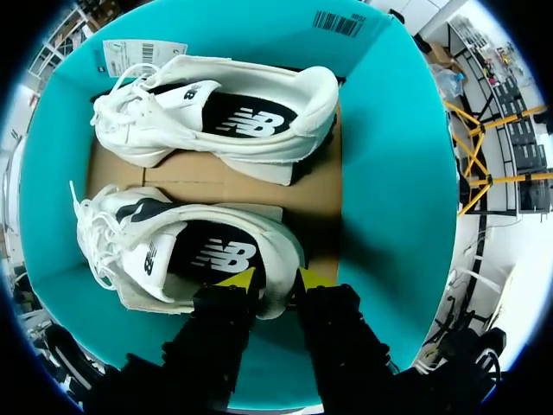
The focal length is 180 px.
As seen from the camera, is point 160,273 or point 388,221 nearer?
point 160,273

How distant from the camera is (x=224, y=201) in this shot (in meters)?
0.199

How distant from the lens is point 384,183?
12.4 cm

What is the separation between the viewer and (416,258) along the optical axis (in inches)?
3.39

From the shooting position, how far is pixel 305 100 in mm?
134

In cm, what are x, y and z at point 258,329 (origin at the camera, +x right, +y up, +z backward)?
(-1.8, -11.5, -13.9)

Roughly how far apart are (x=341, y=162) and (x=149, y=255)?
0.213 meters

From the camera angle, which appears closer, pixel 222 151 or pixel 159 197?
pixel 222 151

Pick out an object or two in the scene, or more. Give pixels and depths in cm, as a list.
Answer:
- teal shoebox [389,172]: 11.8 cm

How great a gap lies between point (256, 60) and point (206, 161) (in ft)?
0.429

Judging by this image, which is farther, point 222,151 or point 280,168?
point 280,168

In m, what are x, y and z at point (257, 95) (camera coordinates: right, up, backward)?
(-0.020, 0.106, -0.155)

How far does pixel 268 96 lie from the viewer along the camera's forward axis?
6.04 inches

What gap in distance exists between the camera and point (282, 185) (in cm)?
19.9

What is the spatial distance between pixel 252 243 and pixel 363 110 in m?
0.167

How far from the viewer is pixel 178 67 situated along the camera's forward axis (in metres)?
0.096

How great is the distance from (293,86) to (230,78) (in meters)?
0.058

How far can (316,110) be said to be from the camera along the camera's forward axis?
0.096 meters
